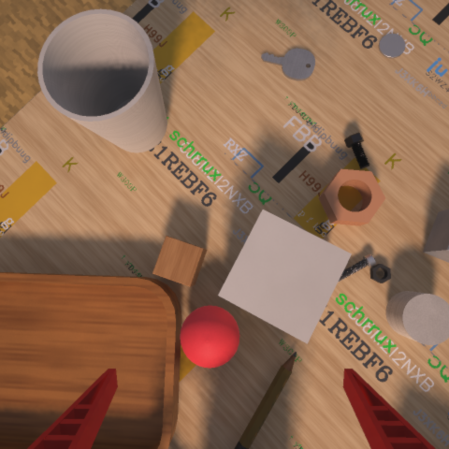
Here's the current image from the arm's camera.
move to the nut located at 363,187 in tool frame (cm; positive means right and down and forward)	+10, -4, +18
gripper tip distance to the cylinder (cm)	19
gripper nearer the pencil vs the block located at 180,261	block
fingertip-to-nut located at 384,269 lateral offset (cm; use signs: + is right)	+12
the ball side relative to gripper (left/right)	left
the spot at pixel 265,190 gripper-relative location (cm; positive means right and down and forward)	+3, -4, +19
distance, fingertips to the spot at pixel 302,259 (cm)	12
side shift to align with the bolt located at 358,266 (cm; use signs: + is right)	+10
